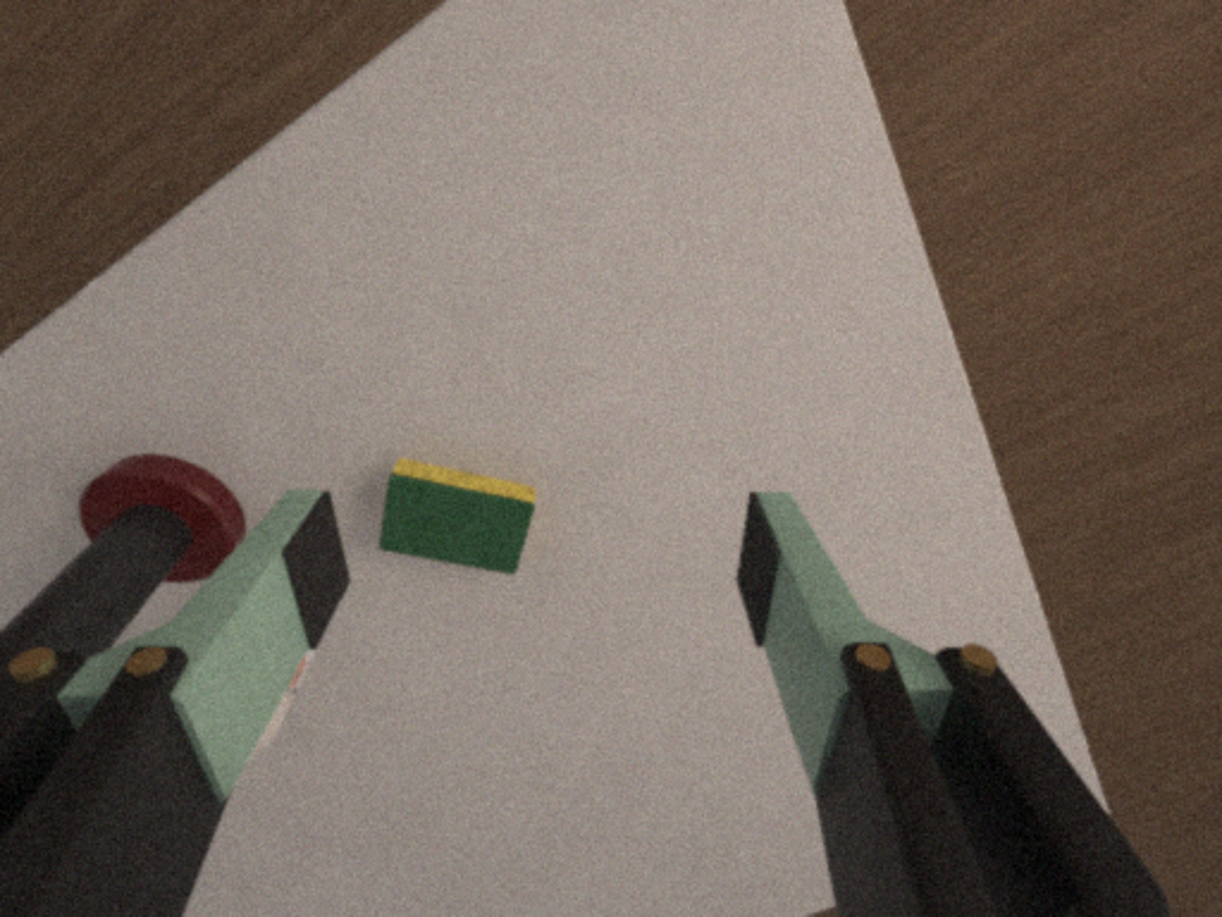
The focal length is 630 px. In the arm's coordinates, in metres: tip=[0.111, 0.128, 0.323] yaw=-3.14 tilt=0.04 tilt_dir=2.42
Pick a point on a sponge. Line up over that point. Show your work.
Sponge: pixel (457, 517)
Going straight down, the gripper lands at: (558, 261)
Error right in the image ~ -0.067 m
Error up in the image ~ -0.152 m
Image right, in the arm's axes = (cos(yaw), sin(yaw)) = (cos(-3.14), sin(-3.14)) = (-1.000, -0.002)
Image up, in the arm's axes = (-sin(yaw), cos(yaw)) = (0.002, -1.000)
Move = error right * image right + error up * image up = -0.067 * (-1.000, -0.002) + (-0.152) * (0.002, -1.000) = (0.067, 0.152) m
New position = tip + move = (0.111, 0.128) + (0.067, 0.152) = (0.178, 0.280) m
Distance to move = sqrt(0.067**2 + 0.152**2) = 0.166 m
Lined up already (within 0.02 m)? 0.166 >= 0.02, so no
